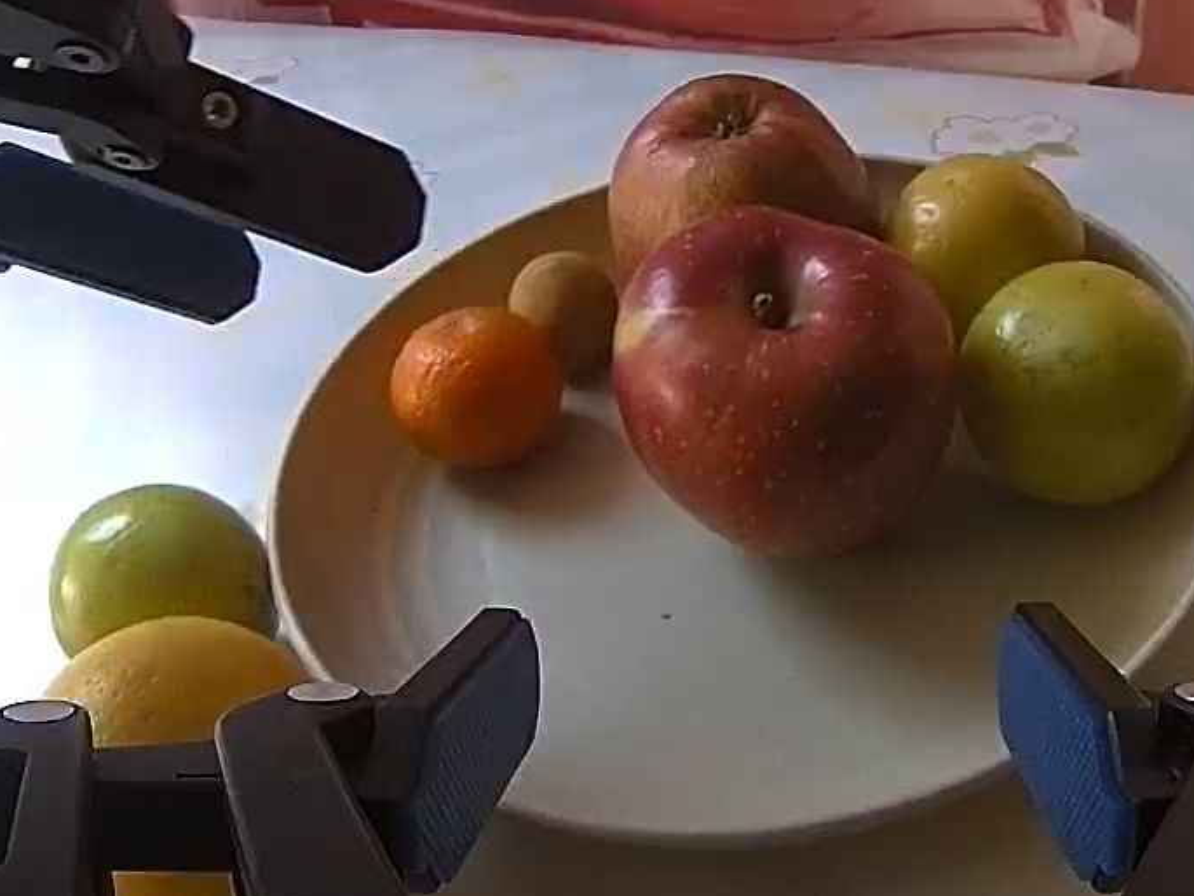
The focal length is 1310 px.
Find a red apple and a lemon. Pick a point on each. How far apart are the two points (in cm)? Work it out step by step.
Red apple: at (785, 354), depth ~ 21.8 cm
Lemon: at (154, 551), depth ~ 22.1 cm
Difference in the image plane ~ 12.3 cm
Depth difference = 22.1 - 21.8 = 0.3 cm
Total distance = sqrt(difference in the image plane**2 + depth difference**2) = sqrt(12.3**2 + 0.3**2) = 12.3 cm
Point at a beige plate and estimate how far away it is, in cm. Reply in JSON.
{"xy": [725, 701], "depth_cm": 22.8}
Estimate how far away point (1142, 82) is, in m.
0.528
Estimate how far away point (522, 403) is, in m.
0.275
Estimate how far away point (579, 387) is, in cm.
30.3
